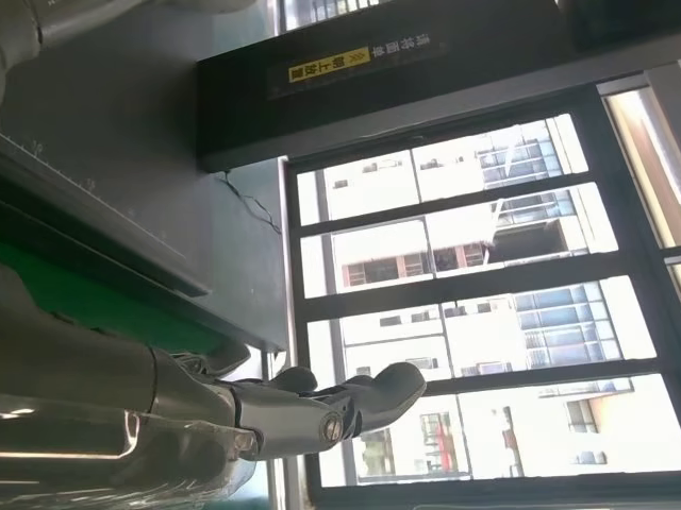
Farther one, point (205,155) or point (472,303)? point (472,303)
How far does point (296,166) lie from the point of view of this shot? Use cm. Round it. 346 centimeters
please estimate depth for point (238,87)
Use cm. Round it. 52 centimeters
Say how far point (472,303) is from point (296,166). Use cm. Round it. 161 centimeters
